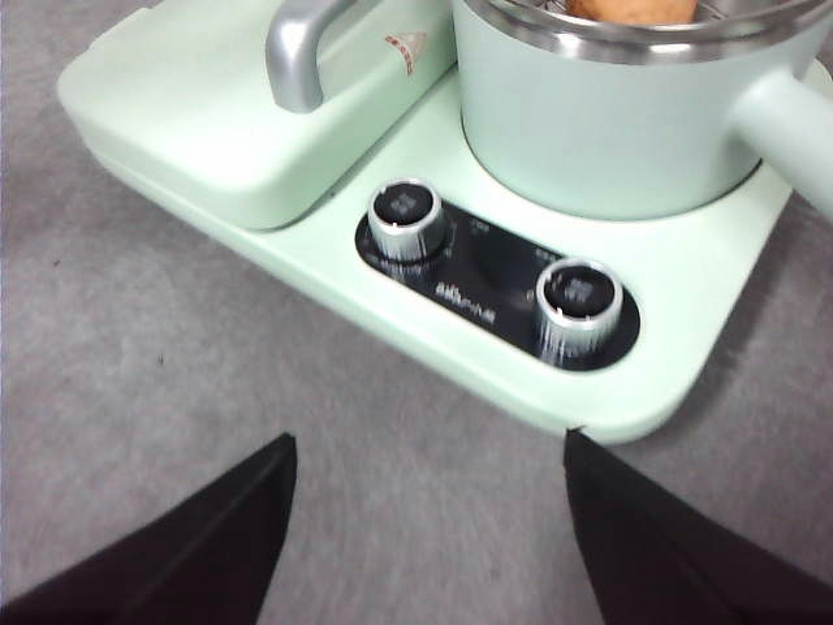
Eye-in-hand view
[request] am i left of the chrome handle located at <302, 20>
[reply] No
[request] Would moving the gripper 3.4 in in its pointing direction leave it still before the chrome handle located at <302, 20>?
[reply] Yes
